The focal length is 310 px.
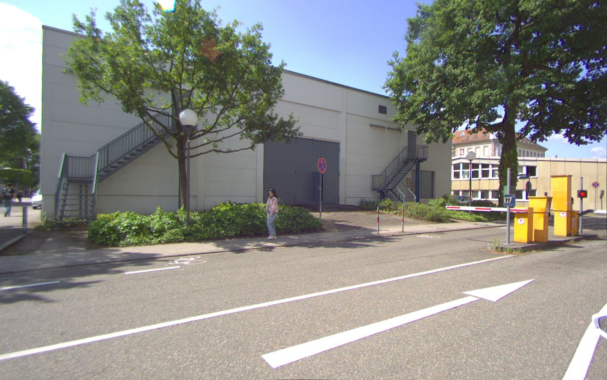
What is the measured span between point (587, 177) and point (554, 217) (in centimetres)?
2652

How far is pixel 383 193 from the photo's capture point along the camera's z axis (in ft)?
75.3

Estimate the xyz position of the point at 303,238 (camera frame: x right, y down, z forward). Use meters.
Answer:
(-0.07, 1.44, 10.00)

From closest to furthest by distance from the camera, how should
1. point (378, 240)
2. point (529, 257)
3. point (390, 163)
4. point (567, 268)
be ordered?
1. point (567, 268)
2. point (529, 257)
3. point (378, 240)
4. point (390, 163)

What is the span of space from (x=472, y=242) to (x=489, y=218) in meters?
10.5

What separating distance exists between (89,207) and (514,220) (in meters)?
14.4

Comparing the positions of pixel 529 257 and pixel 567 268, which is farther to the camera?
pixel 529 257

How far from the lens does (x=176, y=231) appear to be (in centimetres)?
950

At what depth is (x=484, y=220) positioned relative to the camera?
667 inches

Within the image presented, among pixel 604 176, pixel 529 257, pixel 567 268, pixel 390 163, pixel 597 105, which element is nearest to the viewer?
pixel 567 268

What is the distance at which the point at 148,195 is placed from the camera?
15131 mm

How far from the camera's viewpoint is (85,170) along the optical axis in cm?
1374

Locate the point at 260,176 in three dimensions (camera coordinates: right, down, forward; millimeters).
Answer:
(-2643, -875, 18396)

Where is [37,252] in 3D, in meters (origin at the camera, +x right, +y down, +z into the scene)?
(-6.44, 1.38, 7.48)

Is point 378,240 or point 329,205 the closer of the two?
point 378,240

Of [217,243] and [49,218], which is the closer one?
[217,243]

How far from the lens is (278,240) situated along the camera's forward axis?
9574 millimetres

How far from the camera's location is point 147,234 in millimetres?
9106

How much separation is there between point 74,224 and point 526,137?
94.5ft

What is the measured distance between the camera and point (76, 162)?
13559mm

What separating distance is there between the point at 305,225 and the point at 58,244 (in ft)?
24.4

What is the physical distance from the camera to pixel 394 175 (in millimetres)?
24855

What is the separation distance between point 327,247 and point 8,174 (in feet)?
286
